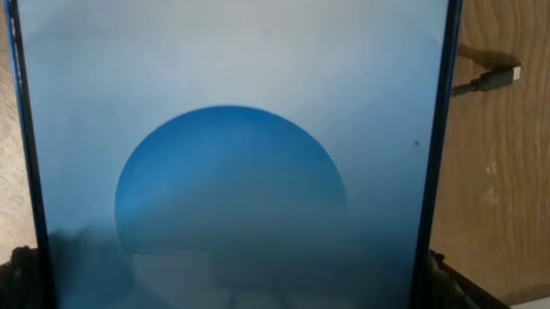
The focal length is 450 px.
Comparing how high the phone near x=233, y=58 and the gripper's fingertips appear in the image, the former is higher.
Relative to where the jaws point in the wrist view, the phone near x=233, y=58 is 48 mm up.
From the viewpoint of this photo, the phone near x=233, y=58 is 75 mm away.
